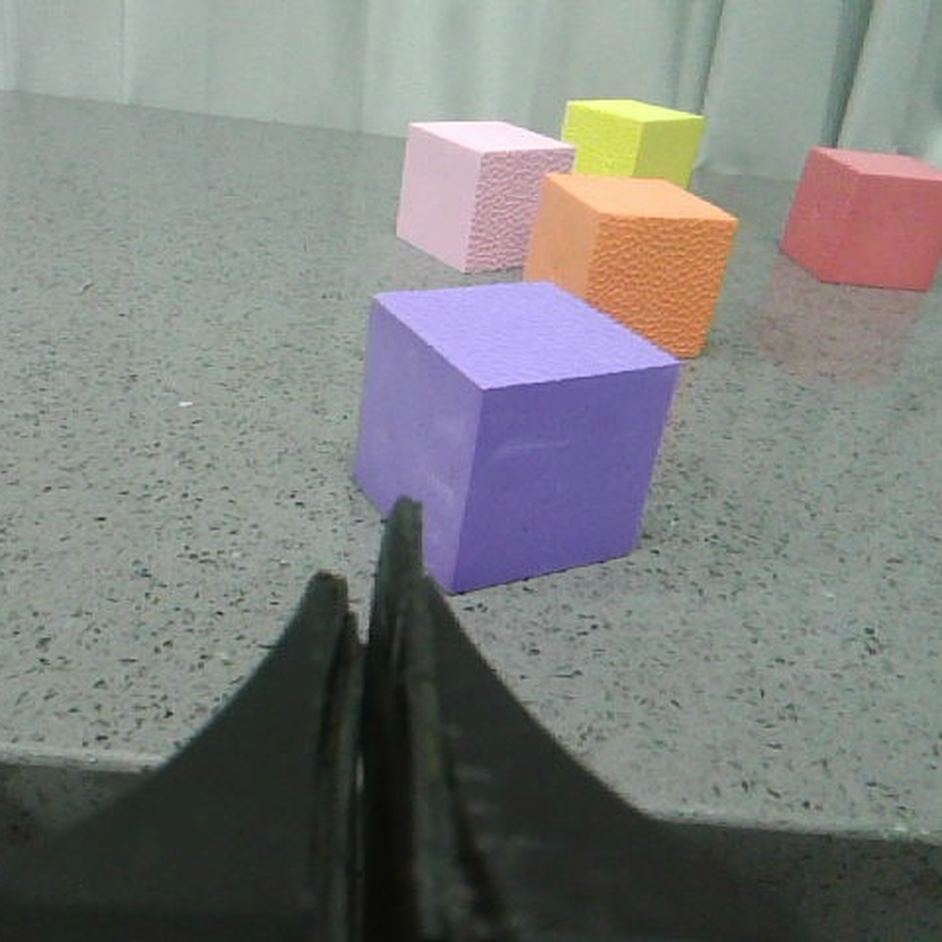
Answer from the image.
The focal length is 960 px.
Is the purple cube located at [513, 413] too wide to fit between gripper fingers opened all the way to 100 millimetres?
no
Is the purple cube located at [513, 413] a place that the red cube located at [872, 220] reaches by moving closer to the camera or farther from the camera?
closer
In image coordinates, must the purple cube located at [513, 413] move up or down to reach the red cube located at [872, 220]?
up
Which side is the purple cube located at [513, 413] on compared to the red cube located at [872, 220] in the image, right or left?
left
